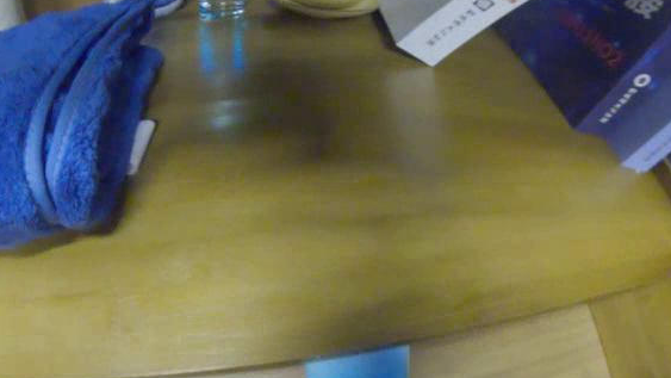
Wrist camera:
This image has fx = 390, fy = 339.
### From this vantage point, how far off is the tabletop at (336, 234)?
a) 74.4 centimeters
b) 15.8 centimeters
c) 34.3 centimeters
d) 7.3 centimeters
b

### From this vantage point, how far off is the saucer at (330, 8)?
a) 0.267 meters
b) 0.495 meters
a

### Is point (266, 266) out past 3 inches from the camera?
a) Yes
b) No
a

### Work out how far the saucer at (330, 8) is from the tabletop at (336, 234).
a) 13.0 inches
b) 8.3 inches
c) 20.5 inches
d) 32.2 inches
b

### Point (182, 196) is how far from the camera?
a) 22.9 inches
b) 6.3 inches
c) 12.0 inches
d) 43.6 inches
b

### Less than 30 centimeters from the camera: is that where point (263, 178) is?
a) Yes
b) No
a

